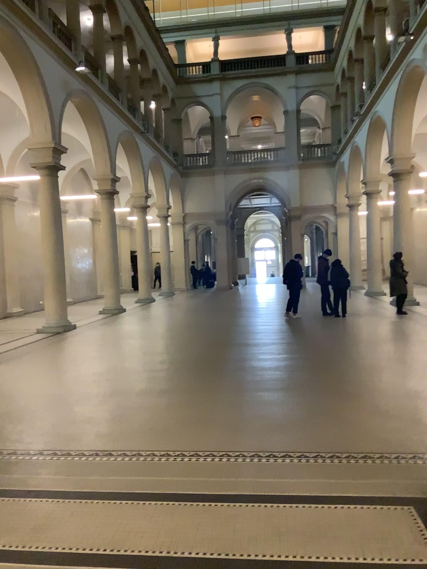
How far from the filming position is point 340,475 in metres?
3.38

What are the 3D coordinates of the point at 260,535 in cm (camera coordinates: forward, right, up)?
(267, 27, -146)

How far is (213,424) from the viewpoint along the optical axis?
14.7 ft

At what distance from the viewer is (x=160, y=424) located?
451cm

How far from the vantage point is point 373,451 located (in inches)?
147

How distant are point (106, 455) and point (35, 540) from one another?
1165mm

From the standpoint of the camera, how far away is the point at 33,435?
4277 millimetres

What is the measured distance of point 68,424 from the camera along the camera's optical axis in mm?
4512

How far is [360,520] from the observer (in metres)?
2.81

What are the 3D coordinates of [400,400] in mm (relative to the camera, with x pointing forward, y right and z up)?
(4758, 1895, -1230)

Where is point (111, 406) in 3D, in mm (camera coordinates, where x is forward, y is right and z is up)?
(4957, -1066, -1352)

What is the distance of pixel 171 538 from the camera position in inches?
106

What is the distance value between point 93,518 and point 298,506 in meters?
1.29

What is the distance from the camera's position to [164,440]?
4156mm
